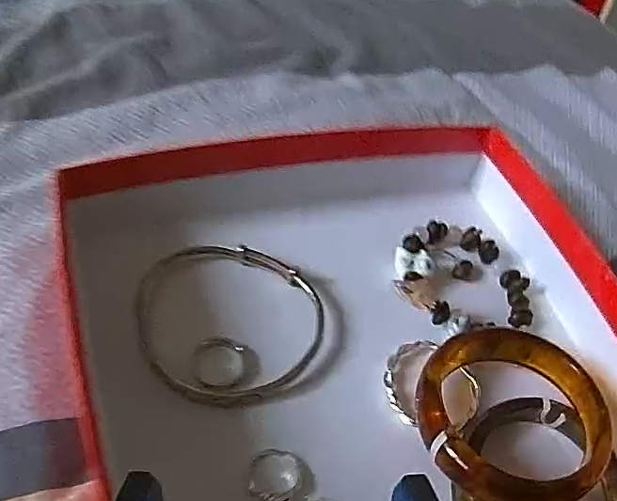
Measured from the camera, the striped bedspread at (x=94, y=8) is 40.0 centimeters away.
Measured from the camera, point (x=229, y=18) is 40.6 centimeters away.
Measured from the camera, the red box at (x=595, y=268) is 22.7 centimeters away.
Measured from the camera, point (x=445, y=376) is 20.0 centimeters away.
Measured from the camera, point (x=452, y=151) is 27.6 centimeters away.
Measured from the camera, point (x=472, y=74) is 40.2 centimeters away.
